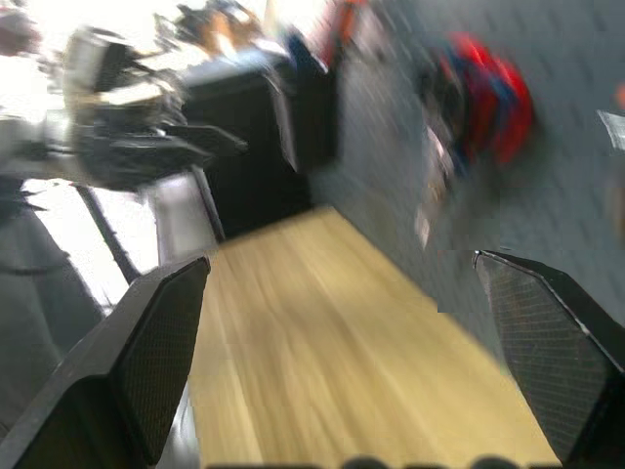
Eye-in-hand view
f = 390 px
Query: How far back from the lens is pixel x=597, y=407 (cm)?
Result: 6.3 centimeters.
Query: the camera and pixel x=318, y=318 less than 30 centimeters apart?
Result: No.
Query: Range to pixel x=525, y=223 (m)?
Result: 0.315 meters.
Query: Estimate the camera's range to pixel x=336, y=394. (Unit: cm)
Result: 41.5 centimeters.
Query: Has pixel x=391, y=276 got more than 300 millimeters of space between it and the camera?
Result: Yes.
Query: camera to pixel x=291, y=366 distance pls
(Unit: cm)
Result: 45.4 centimeters.
